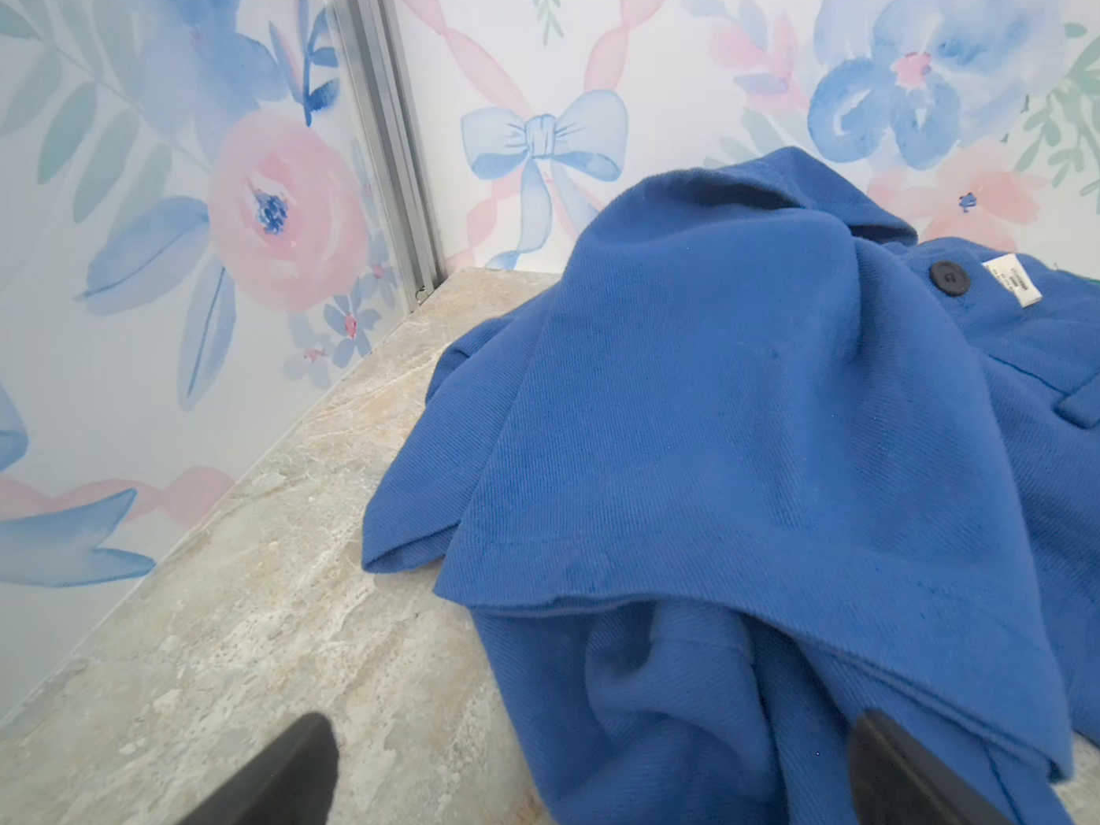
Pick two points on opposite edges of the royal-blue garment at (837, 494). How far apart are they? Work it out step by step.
Actual span ≈ 24.5 cm
Endpoints: (604, 210), (1065, 773)
Apparent span = √((1065 - 604)² + (773 - 210)²) = 728 px
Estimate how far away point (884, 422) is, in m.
0.178
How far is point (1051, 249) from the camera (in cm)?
39.9
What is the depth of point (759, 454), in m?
0.173
